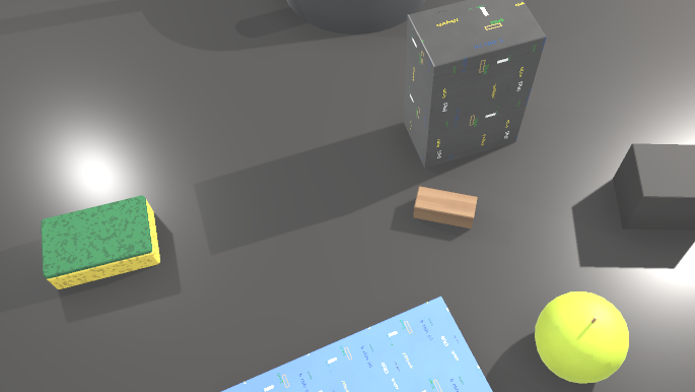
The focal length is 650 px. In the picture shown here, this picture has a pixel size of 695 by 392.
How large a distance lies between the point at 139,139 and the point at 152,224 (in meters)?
0.124

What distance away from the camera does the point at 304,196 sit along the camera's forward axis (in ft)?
2.264

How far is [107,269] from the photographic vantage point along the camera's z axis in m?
0.638

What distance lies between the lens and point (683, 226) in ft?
2.099

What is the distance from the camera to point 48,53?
2.677 feet

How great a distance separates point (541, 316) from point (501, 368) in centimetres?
6.4

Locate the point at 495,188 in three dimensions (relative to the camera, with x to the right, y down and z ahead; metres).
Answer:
(0.158, -0.008, 0.684)

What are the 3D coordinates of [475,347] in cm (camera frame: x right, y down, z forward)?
(11.9, 14.1, 59.4)

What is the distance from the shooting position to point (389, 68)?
0.779m

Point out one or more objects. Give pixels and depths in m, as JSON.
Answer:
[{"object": "block", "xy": [444, 207], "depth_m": 0.648}, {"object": "box", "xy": [469, 75], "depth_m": 0.590}, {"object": "sponge", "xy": [98, 242], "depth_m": 0.637}]

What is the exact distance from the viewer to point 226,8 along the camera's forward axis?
33.22 inches

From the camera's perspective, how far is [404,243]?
655 mm

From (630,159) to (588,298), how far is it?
0.169 m

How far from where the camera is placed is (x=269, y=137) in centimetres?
73.3
